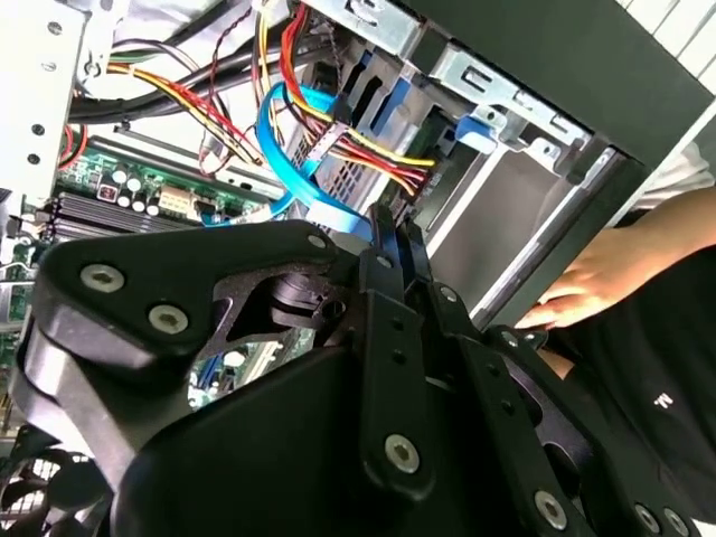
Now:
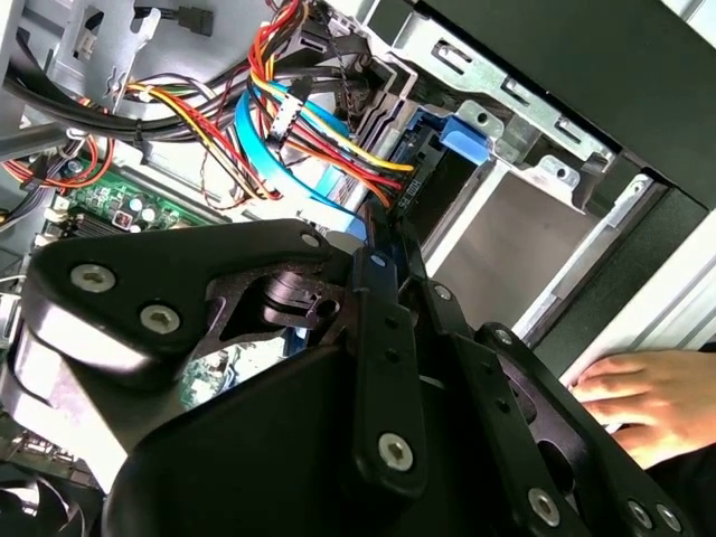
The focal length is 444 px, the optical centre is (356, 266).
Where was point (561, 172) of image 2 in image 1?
[546, 149]
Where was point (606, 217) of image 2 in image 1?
[580, 183]
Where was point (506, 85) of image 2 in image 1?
[516, 96]
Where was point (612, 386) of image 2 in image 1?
hidden
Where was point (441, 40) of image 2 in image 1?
[469, 67]
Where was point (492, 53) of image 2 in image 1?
[508, 74]
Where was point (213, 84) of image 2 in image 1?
[177, 40]
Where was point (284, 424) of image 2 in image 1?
on the gripper
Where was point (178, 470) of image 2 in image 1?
on the gripper
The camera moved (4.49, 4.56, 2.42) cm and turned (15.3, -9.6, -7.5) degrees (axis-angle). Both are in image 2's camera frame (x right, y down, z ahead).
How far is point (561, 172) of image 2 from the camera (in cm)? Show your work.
Match in image 1: (546, 149)
Lens distortion: small
With the camera's turn undone = (546, 149) rotated by (-15.3, 9.6, 7.5) degrees = (642, 297)
Parallax in y = 297 - 172 = 125 px
Pixels from centre = 297 - 266 = 31 px
Depth = (focal length × move down - pixels from centre × move ahead) / parallax = (444 × 4.56 - 31 × 2.42) / 125 = (2024.64 - 75.02) / 125 = 1949.62 / 125 = 15.6 cm
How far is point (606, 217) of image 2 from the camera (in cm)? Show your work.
Match in image 1: (580, 183)
Lens distortion: small
With the camera's turn undone = (580, 183) rotated by (-15.3, 9.6, 7.5) degrees = (684, 338)
Parallax in y = 338 - 217 = 121 px
Pixels from centre = 338 - 266 = 72 px
Depth = (focal length × move down - pixels from centre × move ahead) / parallax = (444 × 4.56 - 72 × 2.42) / 121 = (2024.64 - 174.24) / 121 = 1850.4 / 121 = 15.3 cm
